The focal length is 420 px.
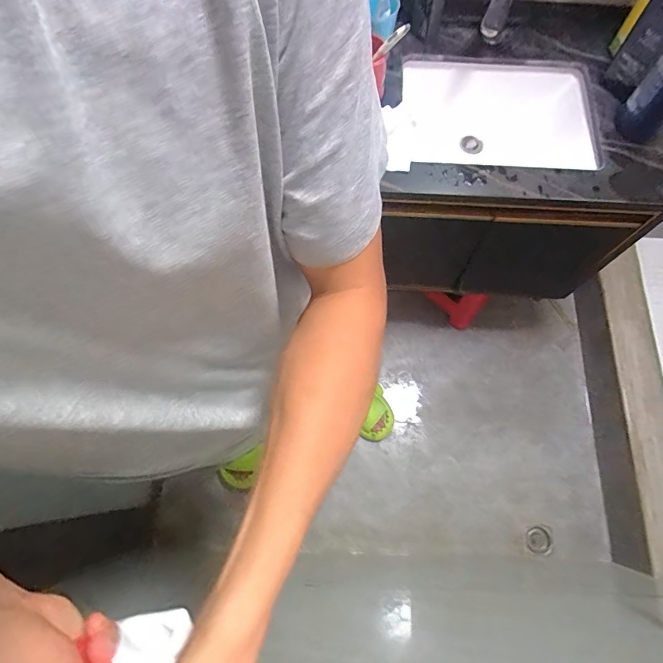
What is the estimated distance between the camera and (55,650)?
23.1cm

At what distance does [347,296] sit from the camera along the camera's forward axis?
308mm

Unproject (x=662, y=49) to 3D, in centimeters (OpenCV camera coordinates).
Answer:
(56.0, -47.8, 65.0)

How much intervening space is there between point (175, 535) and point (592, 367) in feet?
4.566

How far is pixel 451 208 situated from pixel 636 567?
1107 mm

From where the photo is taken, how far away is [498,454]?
135.0 cm

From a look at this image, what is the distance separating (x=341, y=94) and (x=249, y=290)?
132 mm

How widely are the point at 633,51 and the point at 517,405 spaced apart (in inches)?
40.28

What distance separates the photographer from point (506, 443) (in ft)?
4.444

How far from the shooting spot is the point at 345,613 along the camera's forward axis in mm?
1219

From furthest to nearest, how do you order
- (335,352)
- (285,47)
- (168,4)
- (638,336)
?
(638,336)
(335,352)
(285,47)
(168,4)

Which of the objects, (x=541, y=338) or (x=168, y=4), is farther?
(x=541, y=338)

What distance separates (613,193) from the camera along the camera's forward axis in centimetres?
73.2

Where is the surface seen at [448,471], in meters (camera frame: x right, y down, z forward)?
(0.383, 0.452, 1.353)

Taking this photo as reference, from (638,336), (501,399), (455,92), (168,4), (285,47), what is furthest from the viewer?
(501,399)

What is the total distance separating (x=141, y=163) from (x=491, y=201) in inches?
28.74

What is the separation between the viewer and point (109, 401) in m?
0.302

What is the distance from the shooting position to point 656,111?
2.402ft

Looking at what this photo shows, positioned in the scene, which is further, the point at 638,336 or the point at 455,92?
the point at 638,336

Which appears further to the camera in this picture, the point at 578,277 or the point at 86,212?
the point at 578,277

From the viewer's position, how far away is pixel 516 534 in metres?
1.260

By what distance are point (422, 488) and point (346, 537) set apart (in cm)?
28.0

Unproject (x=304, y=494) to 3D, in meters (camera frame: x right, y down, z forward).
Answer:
(-0.016, 0.101, 0.266)
